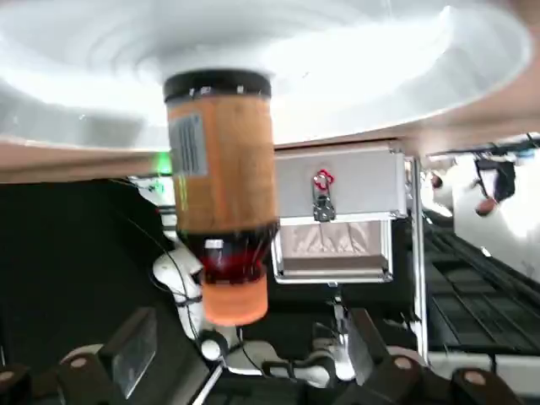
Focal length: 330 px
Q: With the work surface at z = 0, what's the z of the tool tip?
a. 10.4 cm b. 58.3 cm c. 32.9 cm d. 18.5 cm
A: a
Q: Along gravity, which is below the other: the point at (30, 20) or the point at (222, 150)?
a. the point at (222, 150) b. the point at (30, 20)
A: b
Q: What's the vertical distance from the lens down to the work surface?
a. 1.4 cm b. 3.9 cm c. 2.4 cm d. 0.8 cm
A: b
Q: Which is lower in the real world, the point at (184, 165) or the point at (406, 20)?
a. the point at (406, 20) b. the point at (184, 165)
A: a
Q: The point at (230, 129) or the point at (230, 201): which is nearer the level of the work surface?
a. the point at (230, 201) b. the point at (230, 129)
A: b
